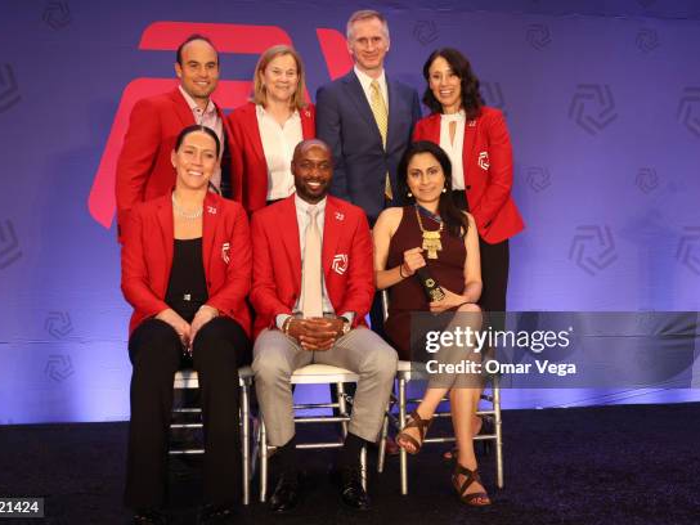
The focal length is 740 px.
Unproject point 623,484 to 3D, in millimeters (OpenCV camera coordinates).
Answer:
(1074, 872, 2927)

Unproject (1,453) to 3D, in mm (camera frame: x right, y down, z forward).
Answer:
(-1670, 917, 3534)

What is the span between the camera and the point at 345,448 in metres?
2.68

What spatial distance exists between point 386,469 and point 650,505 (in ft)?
3.52

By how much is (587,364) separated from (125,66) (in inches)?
133

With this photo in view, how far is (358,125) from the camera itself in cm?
340

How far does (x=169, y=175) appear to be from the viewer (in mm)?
3315

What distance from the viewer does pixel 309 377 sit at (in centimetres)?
272

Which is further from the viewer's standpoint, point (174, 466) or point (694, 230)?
point (694, 230)

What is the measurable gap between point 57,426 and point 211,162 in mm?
2189

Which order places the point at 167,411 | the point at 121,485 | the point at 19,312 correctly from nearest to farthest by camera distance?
the point at 167,411
the point at 121,485
the point at 19,312

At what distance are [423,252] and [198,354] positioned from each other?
104cm

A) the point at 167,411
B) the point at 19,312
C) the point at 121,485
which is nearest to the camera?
the point at 167,411

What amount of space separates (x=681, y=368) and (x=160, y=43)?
3.83m

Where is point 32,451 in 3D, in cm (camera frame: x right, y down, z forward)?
(-155, 92, 360)

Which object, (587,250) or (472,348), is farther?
(587,250)

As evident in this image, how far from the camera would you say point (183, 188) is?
286 cm

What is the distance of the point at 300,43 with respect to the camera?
4.47 metres

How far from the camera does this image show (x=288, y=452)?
263 centimetres

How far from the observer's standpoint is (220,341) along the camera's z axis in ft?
8.40

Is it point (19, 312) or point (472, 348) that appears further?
point (19, 312)

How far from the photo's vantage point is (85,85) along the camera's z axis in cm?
428

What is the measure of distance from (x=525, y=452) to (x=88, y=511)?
1970mm
